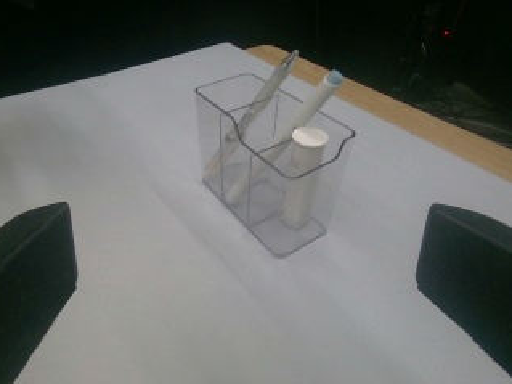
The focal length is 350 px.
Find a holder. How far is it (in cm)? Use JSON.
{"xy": [233, 148], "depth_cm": 27.7}
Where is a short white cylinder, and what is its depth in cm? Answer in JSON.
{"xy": [310, 137], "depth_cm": 26.2}
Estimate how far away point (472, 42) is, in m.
1.703
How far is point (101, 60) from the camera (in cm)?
117.9
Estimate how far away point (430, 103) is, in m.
1.840
